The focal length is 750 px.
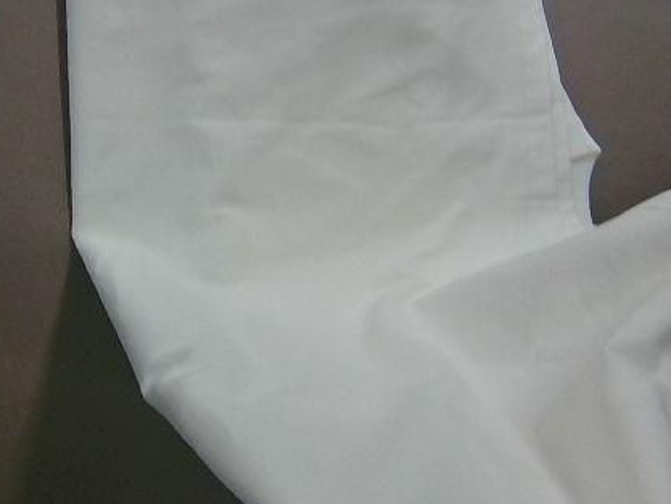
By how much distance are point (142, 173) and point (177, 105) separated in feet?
0.140

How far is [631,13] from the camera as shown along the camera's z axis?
53.5 cm

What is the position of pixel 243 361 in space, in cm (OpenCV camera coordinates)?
(-4.2, 5.0, 34.3)

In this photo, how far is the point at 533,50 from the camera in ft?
1.627

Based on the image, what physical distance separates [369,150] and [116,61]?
0.153 m

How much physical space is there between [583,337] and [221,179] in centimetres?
19.9

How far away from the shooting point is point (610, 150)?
20.49 inches

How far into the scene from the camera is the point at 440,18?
0.472 meters

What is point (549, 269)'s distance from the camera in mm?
371

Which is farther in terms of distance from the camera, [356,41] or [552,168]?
[552,168]

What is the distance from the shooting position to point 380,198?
446mm

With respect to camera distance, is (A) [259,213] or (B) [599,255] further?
(A) [259,213]

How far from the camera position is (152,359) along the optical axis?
338 mm

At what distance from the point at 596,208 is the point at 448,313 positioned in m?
0.185

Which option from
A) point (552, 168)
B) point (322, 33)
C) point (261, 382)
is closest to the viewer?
point (261, 382)

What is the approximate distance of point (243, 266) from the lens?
0.403 m

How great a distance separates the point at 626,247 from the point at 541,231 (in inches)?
4.74

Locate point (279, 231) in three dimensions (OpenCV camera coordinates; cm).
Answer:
(-3.1, -1.2, 41.6)

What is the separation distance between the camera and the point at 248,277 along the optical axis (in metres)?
0.404

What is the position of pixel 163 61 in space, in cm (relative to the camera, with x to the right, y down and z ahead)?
(-9.4, -10.4, 40.1)

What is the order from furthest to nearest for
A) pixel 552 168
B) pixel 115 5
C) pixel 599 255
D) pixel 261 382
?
pixel 552 168 > pixel 115 5 > pixel 599 255 > pixel 261 382

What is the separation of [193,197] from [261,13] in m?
0.117

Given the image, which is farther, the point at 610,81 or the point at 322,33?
the point at 610,81
